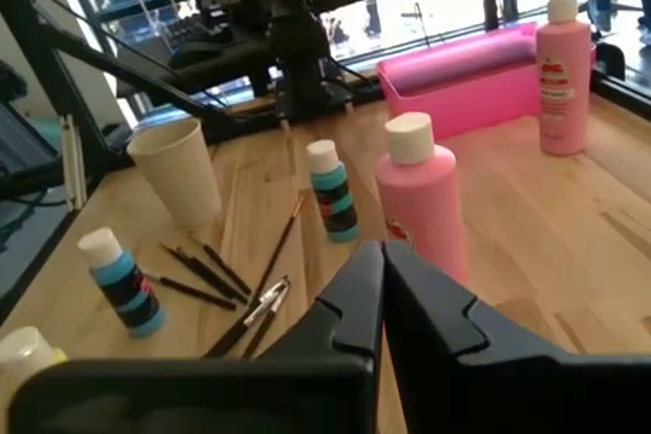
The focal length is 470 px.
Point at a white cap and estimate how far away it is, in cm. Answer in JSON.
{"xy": [409, 128], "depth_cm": 26.5}
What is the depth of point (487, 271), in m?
0.375
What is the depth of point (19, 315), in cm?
46.9
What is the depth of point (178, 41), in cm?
109.9
